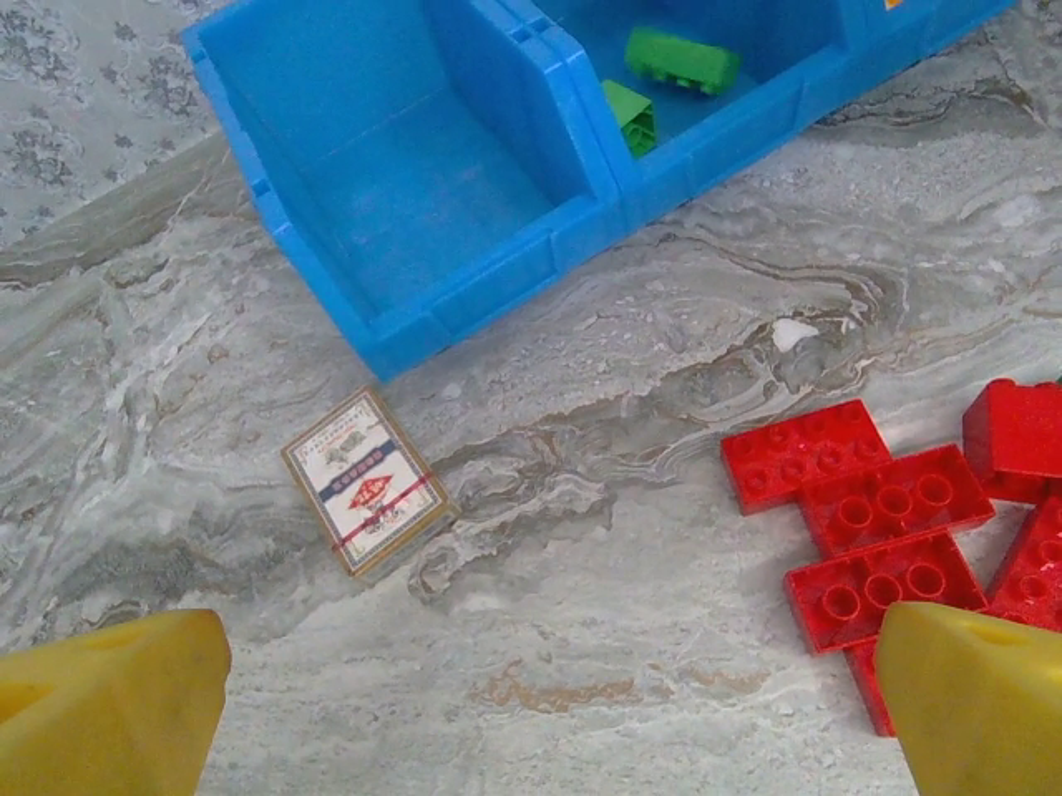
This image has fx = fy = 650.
Cropping slivers off the image's lower edge, which object is lost sooner, the smaller green brick seen at (x=633, y=108) or the small printed card seen at (x=377, y=498)? Answer: the small printed card
To approach the small printed card seen at (x=377, y=498) from the side away from the smaller green brick seen at (x=633, y=108), do I come in from the left or right, in the camera view? Answer: left
If I'm facing the camera, should I look to my right or left of the small printed card seen at (x=377, y=498) to find the smaller green brick seen at (x=633, y=108)? Answer: left
If you scatter-plot the objects' pixel coordinates on matplotlib's default y-up axes without inverting them, which of the smaller green brick seen at (x=633, y=108) or the small printed card seen at (x=377, y=498) is plotted higher? Answer: the small printed card
